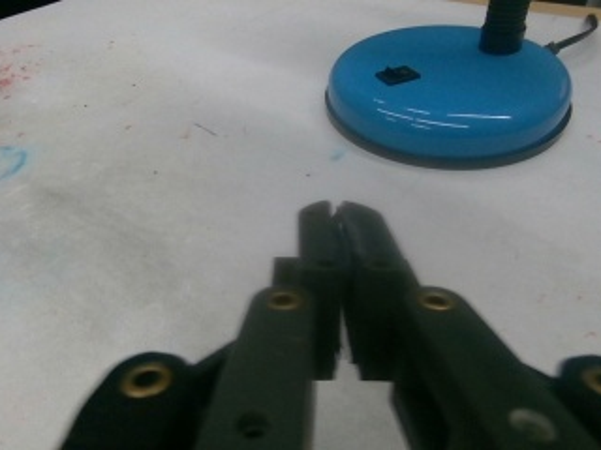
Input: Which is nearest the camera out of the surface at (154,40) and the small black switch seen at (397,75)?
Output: small black switch seen at (397,75)
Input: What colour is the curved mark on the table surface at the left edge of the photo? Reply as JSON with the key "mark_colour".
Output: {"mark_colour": "blue"}
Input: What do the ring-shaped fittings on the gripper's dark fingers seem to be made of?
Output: Brass-coloured metal
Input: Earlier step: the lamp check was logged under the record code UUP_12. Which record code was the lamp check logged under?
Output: The lamp check was logged under the record code UUP_12.
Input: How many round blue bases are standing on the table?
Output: Just one
